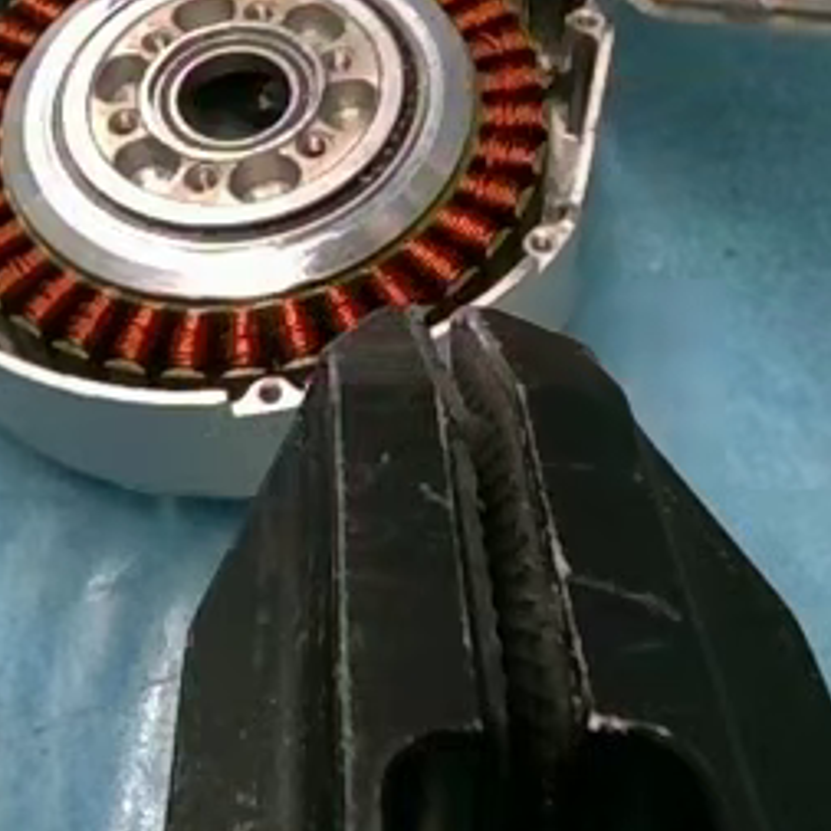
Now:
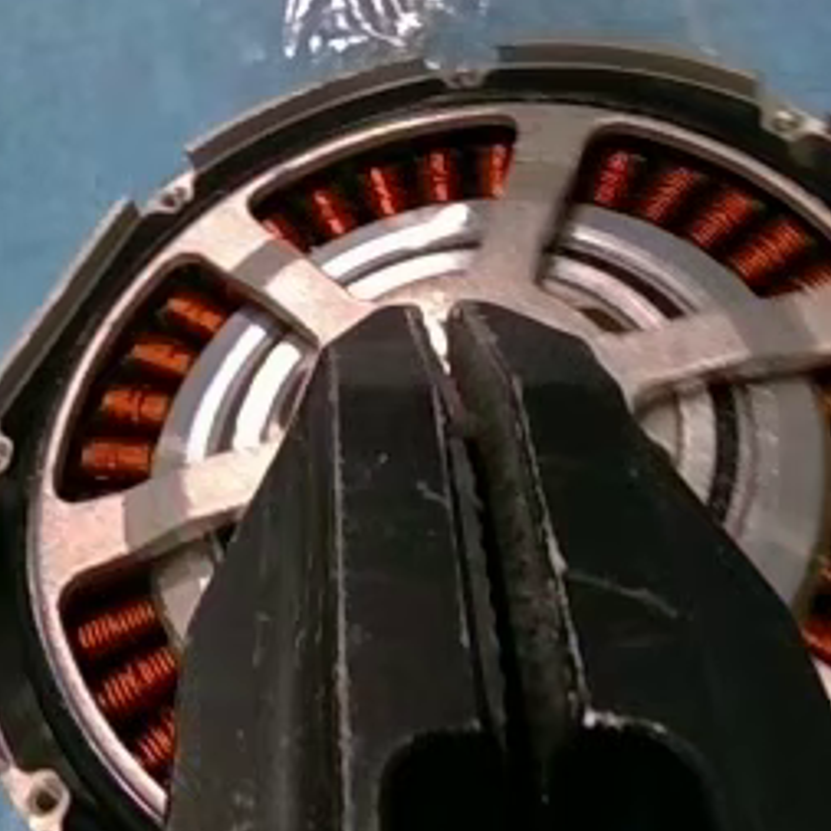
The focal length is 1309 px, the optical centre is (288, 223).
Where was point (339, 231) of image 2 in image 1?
out of view
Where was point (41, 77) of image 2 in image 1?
out of view
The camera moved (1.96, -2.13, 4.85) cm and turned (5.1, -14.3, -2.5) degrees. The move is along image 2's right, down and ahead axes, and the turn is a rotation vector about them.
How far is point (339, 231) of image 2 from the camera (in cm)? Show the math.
Match in image 1: out of view, so can't triangulate
Depth by eye ≈ 13.7 cm
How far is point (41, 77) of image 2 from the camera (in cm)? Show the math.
Match in image 1: out of view, so can't triangulate
Depth by eye ≈ 22.6 cm
